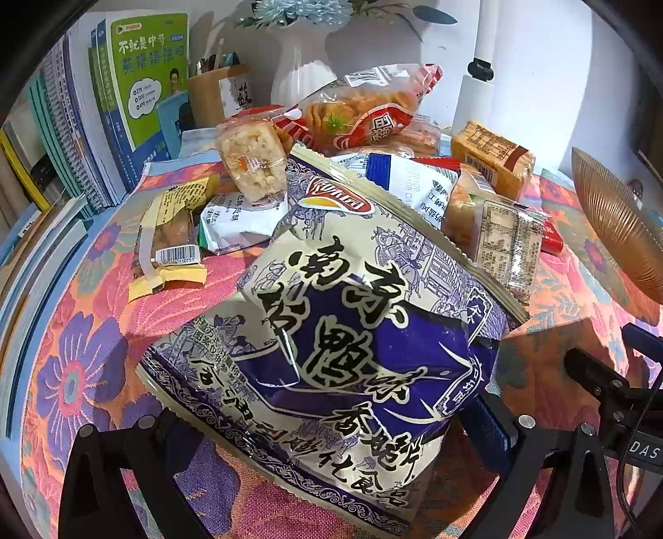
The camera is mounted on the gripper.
Q: Work out how far the spot at pixel (227, 208) is from the camera's viewpoint. Report lengths in cm. No need to be exact. Digits only.
A: 15
Q: distance from camera to the wooden pen holder at (211, 95)? Report lengths in cm. No need to be exact. Digits only.
A: 23
Q: From the camera, how far is the rice-puff bar at (252, 158)? Report lengths in cm. No need to be exact. Digits only.
A: 13
Q: How far from the camera would you say the yellow-wrapped bar at (173, 236) is? Report lengths in cm. No need to be exact. Digits only.
A: 12
Q: What is the range offset of the spot at pixel (148, 248) behind the spot at pixel (429, 187)? Report lengths in cm. No need to be exact. Digits only.
A: 2
Q: Taking depth into account, what's the distance between the wooden pen holder at (211, 95) and the spot at pixel (185, 211)? Report lengths in cm. No need to be exact. Digits only.
A: 23
